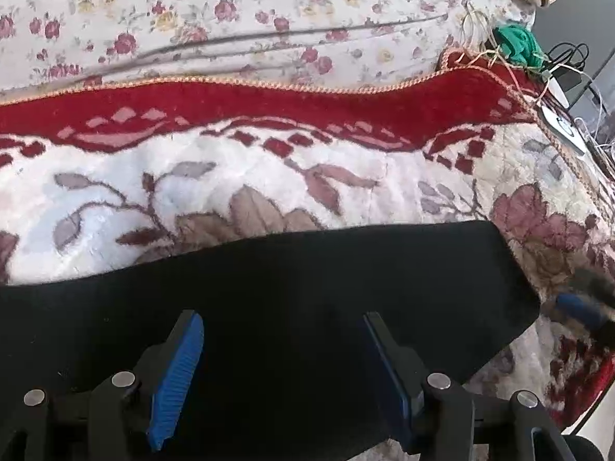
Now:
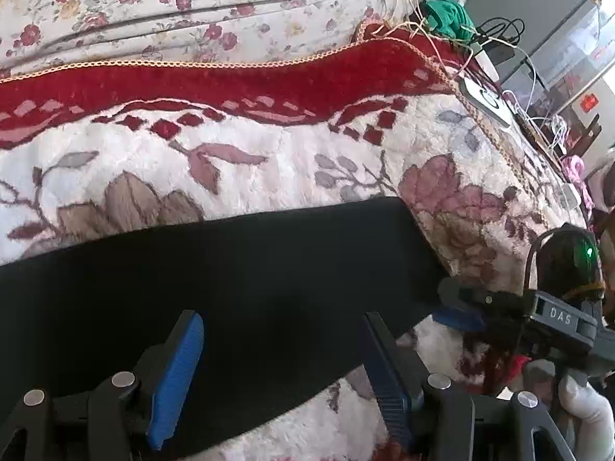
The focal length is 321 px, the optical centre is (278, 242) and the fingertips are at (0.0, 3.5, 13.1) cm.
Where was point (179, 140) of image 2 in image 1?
[293, 159]
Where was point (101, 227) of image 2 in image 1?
[225, 237]
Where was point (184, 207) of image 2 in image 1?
[309, 225]
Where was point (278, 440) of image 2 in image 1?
out of view
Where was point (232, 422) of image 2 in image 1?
[346, 440]
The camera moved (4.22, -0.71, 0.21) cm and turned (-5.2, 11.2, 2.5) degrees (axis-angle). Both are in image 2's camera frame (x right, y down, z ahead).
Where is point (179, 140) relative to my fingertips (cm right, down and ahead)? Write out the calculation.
Same point in image 1: (293, 159)
Lens distortion: too large to triangulate
Depth ≈ 25.2 cm
Right of the camera ≈ -8.4 cm
Down from the camera ≈ -8.6 cm
From the fingertips = (right, down, depth) - fingertips = (-8.4, -8.6, 25.2) - (0.0, 3.5, 13.1) = (-8.4, -12.1, 12.1) cm
Between the fingers? no
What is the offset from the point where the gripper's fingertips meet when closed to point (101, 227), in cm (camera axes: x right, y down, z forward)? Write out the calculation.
Same point in image 1: (225, 237)
Lens distortion: too large to triangulate
Depth ≈ 17.5 cm
Right of the camera ≈ -10.9 cm
Down from the camera ≈ -0.9 cm
From the fingertips = (right, down, depth) - fingertips = (-10.9, -0.9, 17.5) - (0.0, 3.5, 13.1) = (-10.9, -4.4, 4.4) cm
Between the fingers? no
